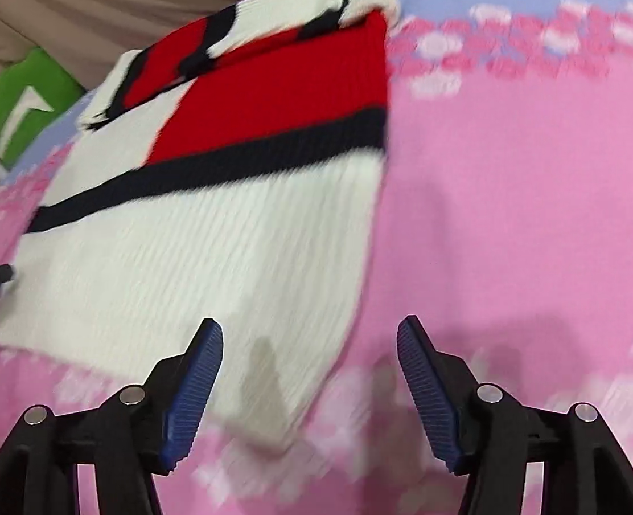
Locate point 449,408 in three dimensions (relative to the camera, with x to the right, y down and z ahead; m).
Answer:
(0.031, 0.035, 0.072)

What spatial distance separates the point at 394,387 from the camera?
0.469 ft

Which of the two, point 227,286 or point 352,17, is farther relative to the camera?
point 352,17

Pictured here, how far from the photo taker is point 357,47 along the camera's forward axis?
268 mm

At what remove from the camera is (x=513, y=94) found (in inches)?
8.08

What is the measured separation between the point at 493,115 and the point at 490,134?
0.021m

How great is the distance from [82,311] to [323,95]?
26.3 centimetres

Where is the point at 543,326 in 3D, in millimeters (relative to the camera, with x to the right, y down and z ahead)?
(98, 31, 128)

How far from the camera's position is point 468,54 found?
240 mm

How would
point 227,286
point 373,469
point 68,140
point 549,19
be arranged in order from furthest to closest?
1. point 68,140
2. point 549,19
3. point 227,286
4. point 373,469

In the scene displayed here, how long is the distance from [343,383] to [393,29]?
0.319 m

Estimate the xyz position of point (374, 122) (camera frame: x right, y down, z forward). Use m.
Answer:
(0.038, -0.088, 0.217)

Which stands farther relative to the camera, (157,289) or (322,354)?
(157,289)

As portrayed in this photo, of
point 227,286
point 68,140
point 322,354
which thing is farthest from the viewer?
point 68,140

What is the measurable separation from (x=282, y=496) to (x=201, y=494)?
49mm

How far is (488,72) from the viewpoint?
0.734ft

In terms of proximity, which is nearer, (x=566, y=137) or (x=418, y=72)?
(x=566, y=137)

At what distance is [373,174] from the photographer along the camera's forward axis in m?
0.198

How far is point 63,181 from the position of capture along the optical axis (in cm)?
40.1

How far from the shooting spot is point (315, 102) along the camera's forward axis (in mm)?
252

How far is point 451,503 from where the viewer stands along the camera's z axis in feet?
0.343

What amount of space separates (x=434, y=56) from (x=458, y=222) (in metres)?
0.174

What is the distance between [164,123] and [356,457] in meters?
0.361
